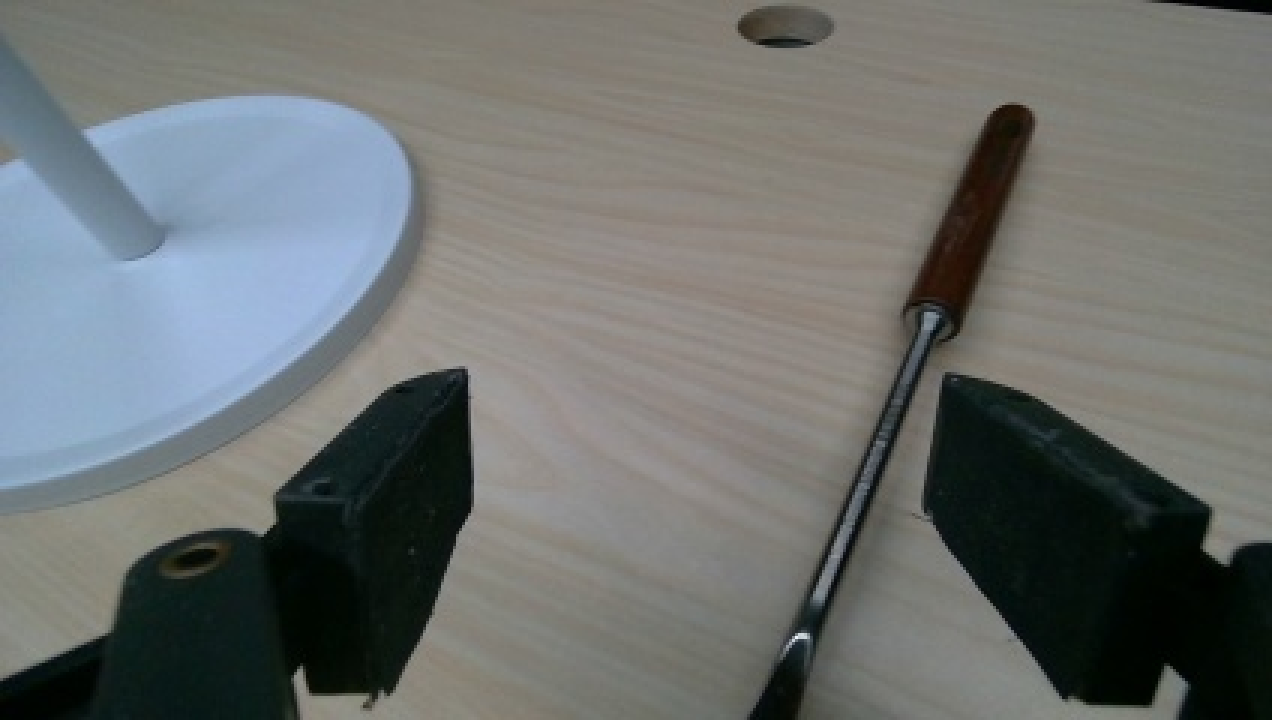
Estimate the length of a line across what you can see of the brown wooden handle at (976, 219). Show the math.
Actual size ≈ 1.5 cm
Edge pixels: (948, 209), (993, 226)
Size in the image = √((993 − 948)² + (226 − 209)²) = 48 px
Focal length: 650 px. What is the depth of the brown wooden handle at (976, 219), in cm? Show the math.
Depth = focal length × actual size ÷ size in the image = 650 × 1.5 ÷ 48 = 20.3 cm
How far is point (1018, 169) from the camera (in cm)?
23.4
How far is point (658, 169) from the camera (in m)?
0.27
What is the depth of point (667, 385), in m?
0.20
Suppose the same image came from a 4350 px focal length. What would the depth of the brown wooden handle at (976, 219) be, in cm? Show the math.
Depth = focal length × actual size ÷ size in the image = 4350 × 1.5 ÷ 48 = 135.9 cm
